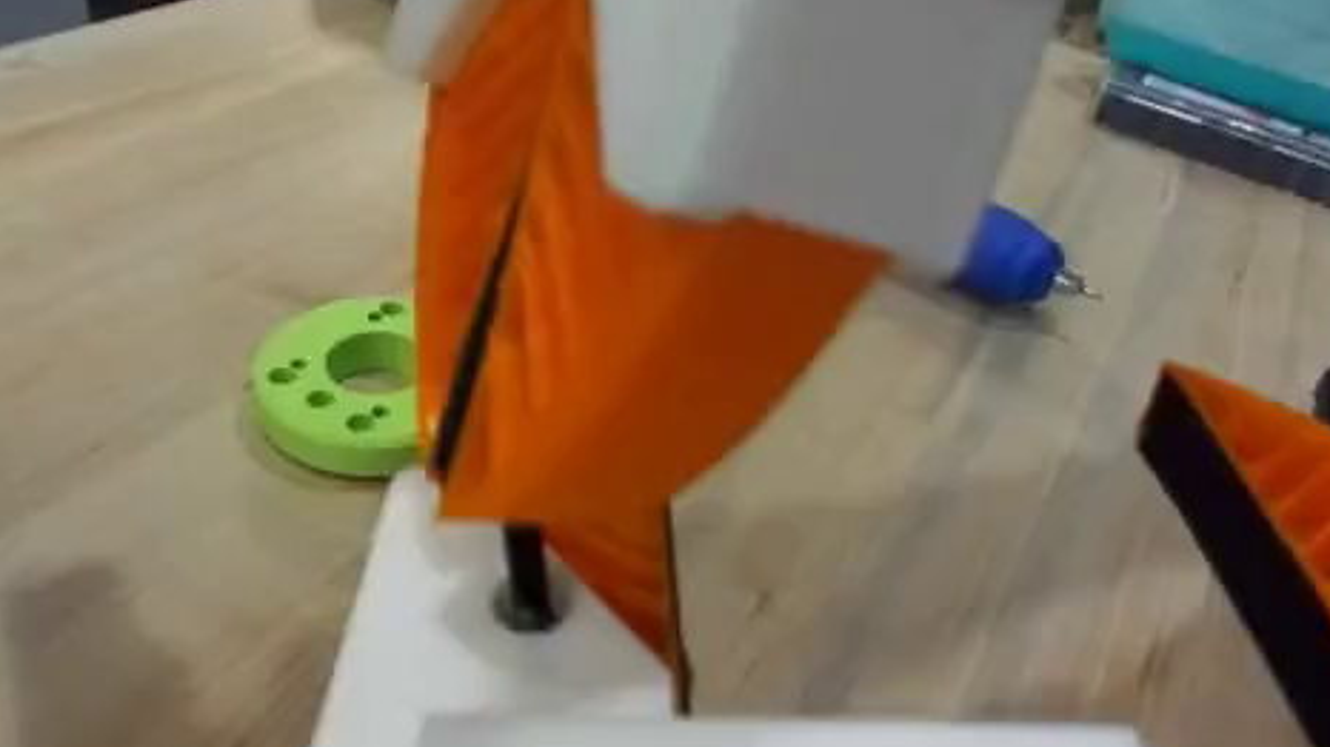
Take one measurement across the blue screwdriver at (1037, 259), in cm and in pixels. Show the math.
Physical size ~ 3.8 cm
Edge pixels: (1016, 304), (1049, 235)
Size in pixels = sqrt((1049 - 1016)**2 + (304 - 235)**2) = 76 px
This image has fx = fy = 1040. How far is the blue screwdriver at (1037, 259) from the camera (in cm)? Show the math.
Distance = focal length * physical size / size in pixels = 1040 * 3.8 / 76 = 52.0 cm
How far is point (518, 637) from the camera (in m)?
0.11
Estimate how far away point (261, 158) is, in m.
0.54
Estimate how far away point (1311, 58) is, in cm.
71.5
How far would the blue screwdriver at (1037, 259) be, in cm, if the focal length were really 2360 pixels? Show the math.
Distance = focal length * physical size / size in pixels = 2360 * 3.8 / 76 = 118.0 cm
